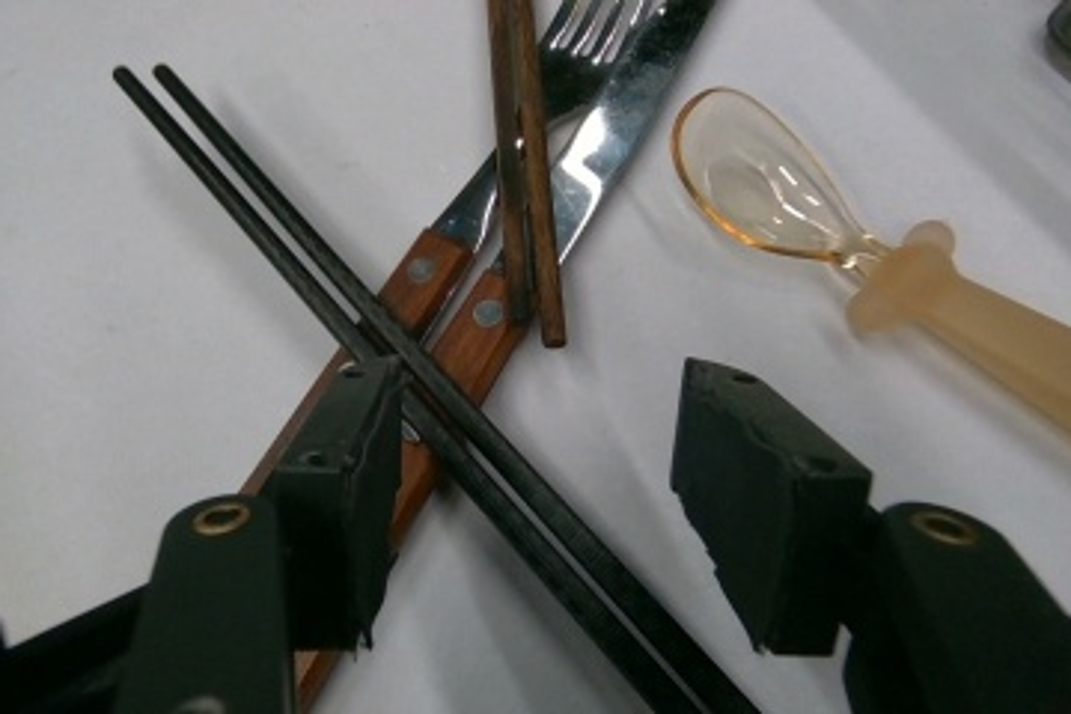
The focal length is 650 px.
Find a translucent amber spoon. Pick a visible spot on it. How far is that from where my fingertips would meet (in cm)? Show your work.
Where the fingertips would meet: at (526, 407), depth ≈ 11.2 cm
Translucent amber spoon: at (769, 185), depth ≈ 13.7 cm
Forward = object depth - fingertip depth = 13.7 - 11.2 = 2.5 cm
Right of the fingertips ≈ 5.4 cm
Down from the fingertips ≈ -4.5 cm
Straight-line distance = √(forward² + right² + down²) = √(2.5² + 5.4² + (-4.5)²) = 7.5 cm
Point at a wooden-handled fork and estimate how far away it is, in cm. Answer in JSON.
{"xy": [575, 31], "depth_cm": 16.4}
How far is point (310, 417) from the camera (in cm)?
7.9
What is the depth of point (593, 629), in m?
0.11
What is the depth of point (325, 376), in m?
0.13
